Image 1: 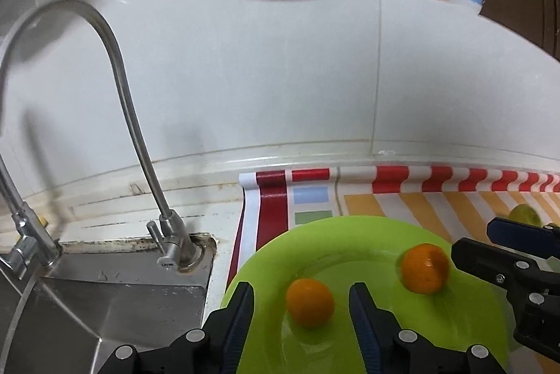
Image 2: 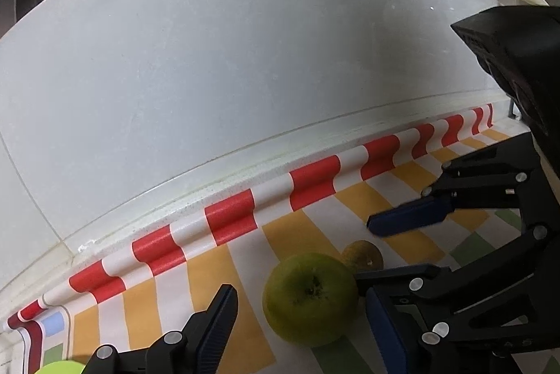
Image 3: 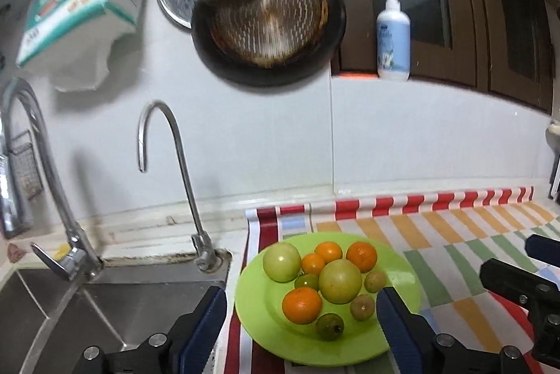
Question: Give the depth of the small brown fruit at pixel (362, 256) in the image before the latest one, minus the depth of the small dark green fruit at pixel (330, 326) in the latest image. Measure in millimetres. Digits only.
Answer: -81

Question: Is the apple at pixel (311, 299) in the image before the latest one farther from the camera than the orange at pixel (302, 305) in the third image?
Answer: No

